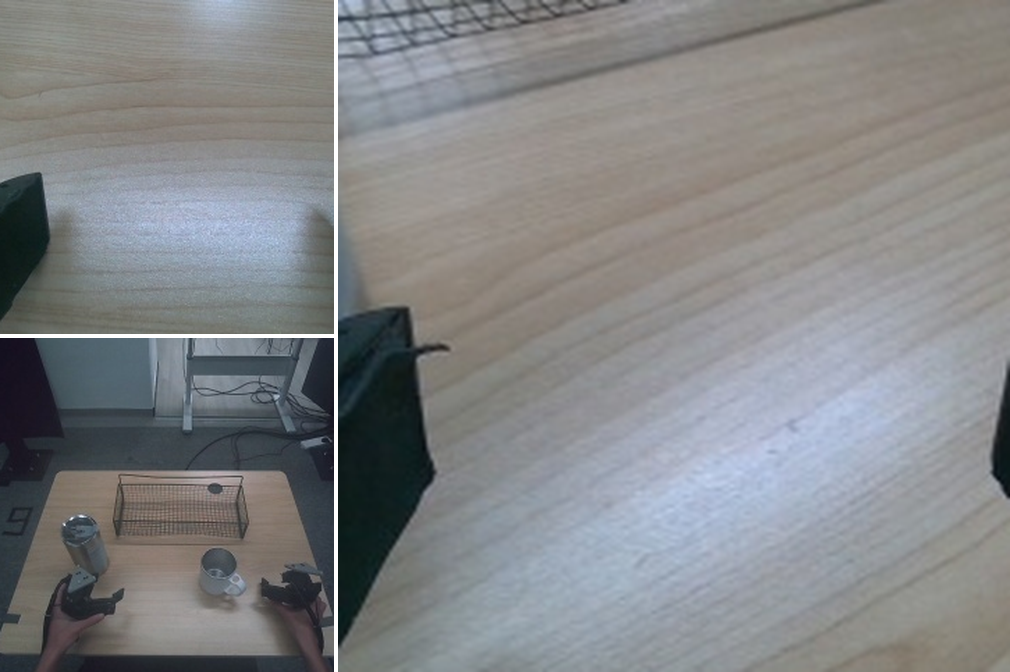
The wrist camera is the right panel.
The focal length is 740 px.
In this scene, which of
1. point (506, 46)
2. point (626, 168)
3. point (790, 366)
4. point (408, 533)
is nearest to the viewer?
point (408, 533)

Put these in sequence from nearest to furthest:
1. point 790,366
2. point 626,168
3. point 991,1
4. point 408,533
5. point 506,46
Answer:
point 408,533 < point 790,366 < point 626,168 < point 506,46 < point 991,1

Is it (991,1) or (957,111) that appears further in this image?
(991,1)

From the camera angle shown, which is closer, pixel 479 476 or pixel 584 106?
pixel 479 476

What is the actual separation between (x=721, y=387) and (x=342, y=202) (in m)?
0.12

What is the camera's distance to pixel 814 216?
227 mm

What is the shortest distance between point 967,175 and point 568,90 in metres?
0.14

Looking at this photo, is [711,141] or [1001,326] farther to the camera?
[711,141]

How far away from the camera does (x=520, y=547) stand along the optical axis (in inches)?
6.09

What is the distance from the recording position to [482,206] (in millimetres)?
212

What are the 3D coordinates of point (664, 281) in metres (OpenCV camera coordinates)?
(-0.003, -0.015, 0.204)

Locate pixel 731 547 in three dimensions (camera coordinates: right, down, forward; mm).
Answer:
(13, 46, 161)

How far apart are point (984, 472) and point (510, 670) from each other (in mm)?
119

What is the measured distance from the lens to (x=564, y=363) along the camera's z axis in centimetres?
18.4

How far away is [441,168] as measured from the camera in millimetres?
219

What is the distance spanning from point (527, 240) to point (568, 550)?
0.09 metres

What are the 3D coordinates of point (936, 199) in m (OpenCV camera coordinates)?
(0.084, -0.043, 0.238)

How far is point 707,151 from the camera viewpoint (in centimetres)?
23.9

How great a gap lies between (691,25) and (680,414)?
0.554 feet

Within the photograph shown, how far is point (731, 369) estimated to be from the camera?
0.19 metres

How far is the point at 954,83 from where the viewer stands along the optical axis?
279 mm

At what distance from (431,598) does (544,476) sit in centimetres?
3.5

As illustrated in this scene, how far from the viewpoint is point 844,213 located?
0.23 meters
